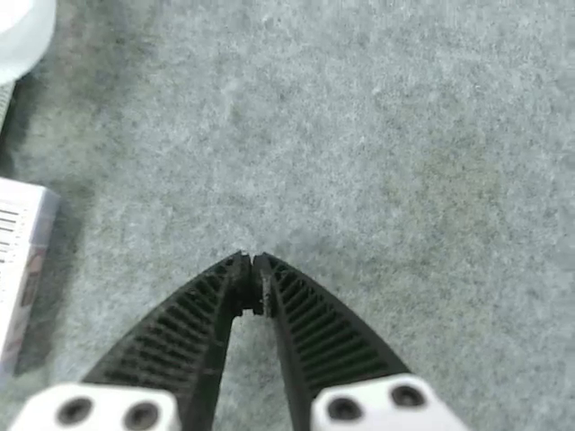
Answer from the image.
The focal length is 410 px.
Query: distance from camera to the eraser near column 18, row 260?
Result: The eraser near column 18, row 260 lies at roughly 0.124 m from the camera.
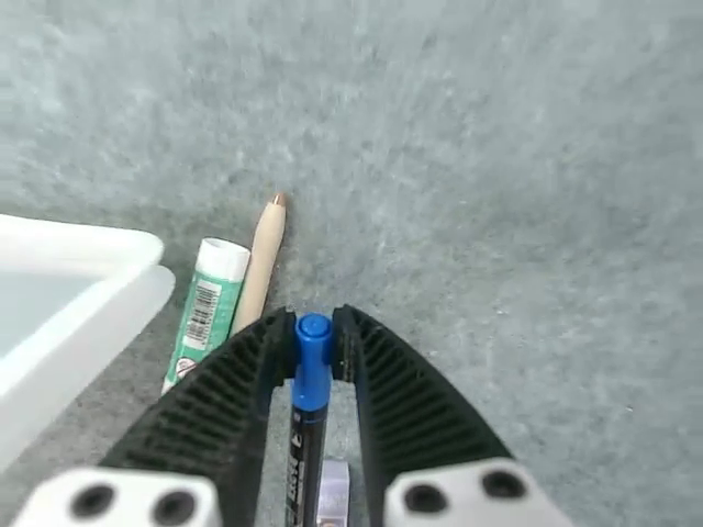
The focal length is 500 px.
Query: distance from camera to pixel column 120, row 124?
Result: Pixel column 120, row 124 lies at roughly 0.198 m from the camera.
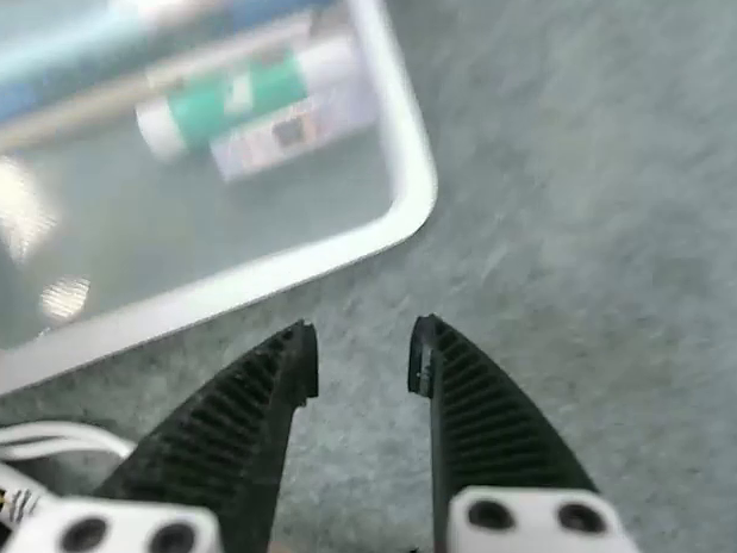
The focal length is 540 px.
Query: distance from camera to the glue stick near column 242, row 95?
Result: The glue stick near column 242, row 95 lies at roughly 0.203 m from the camera.
